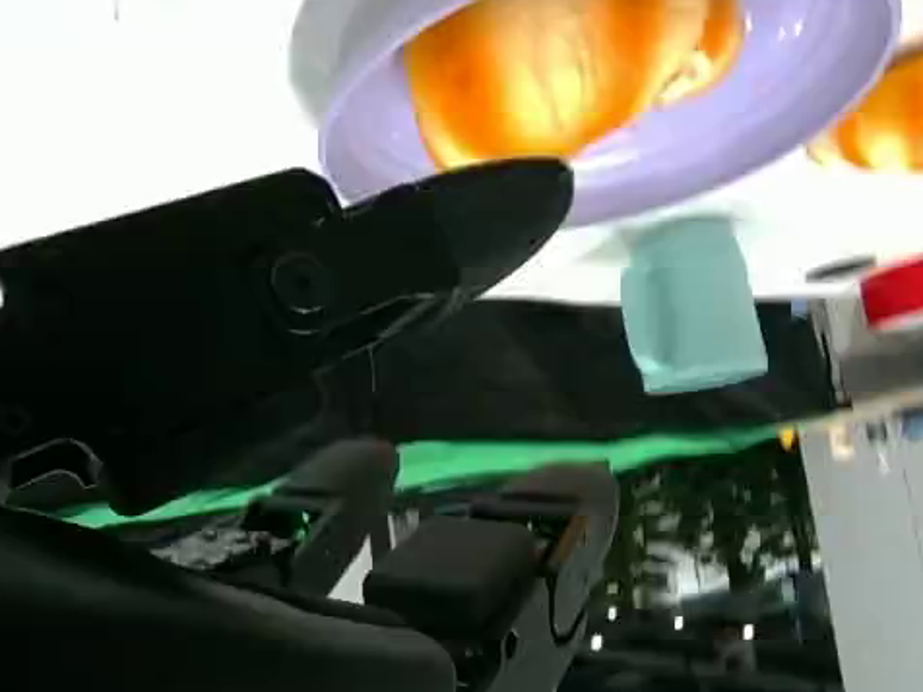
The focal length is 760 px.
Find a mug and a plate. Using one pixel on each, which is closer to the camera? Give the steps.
Mug: at (695, 309), depth ≈ 45.3 cm
Plate: at (815, 76), depth ≈ 27.7 cm
Comparison: 27.7 < 45.3
Closer to the camera: plate
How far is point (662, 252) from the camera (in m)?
0.459
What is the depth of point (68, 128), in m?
0.261
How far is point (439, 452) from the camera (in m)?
0.936
